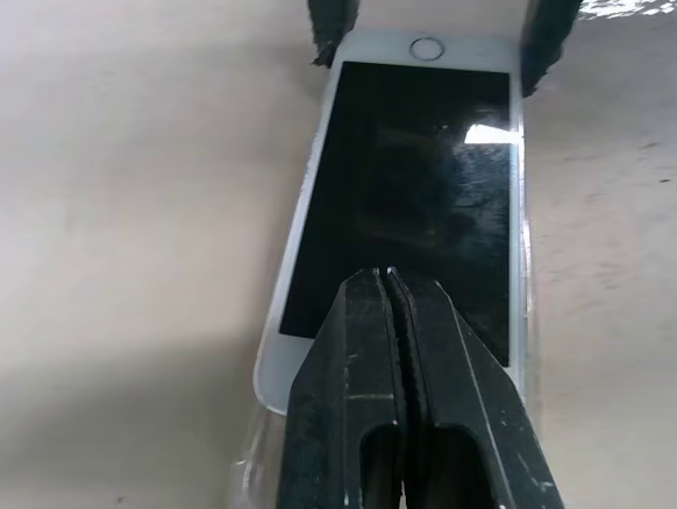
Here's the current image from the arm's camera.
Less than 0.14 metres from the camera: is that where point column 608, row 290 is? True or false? true
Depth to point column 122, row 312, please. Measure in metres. 0.115 metres
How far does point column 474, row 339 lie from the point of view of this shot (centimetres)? 7.0 centimetres
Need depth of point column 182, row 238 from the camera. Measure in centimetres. 12.5 centimetres
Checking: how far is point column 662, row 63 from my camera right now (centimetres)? 14.3 centimetres
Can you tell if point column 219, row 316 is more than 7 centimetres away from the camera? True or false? true
